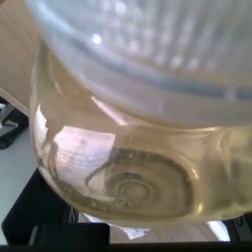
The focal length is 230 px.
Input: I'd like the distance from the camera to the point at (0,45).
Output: 0.547 meters
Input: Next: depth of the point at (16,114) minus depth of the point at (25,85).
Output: 1.088 meters
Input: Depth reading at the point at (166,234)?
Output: 0.305 meters
